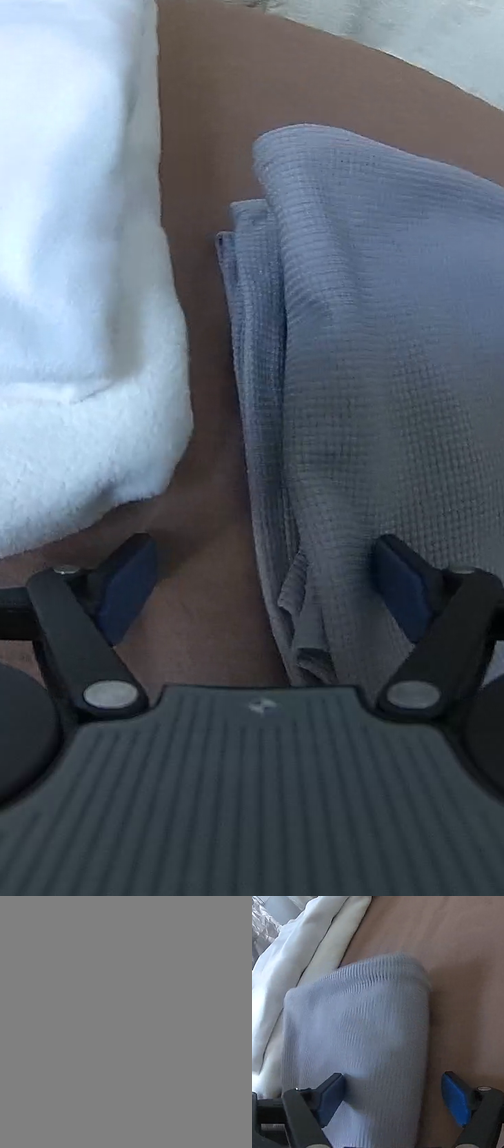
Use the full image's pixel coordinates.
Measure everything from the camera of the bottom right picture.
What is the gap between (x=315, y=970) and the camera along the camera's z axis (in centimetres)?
33.2

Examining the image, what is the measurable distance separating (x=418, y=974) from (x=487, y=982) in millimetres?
63

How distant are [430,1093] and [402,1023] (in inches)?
2.04

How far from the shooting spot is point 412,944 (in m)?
0.27

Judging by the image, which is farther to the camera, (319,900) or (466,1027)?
(319,900)

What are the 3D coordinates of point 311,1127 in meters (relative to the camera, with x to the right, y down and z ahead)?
(-0.020, 0.031, 0.069)

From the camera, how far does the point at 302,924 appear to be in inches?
13.28

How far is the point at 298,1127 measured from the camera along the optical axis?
0.222ft

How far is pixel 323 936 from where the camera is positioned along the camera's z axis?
0.35 metres

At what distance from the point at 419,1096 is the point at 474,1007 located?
0.252ft

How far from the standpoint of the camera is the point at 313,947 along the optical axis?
33.9cm

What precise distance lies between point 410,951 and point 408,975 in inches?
5.11

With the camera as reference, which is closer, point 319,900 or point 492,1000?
point 492,1000

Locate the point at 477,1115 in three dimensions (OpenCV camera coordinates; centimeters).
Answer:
(3.2, 3.0, 7.3)

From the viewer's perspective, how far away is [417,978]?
15.3 centimetres

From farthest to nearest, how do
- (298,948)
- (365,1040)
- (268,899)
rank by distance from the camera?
(268,899)
(298,948)
(365,1040)

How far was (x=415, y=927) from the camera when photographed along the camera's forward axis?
29.2cm
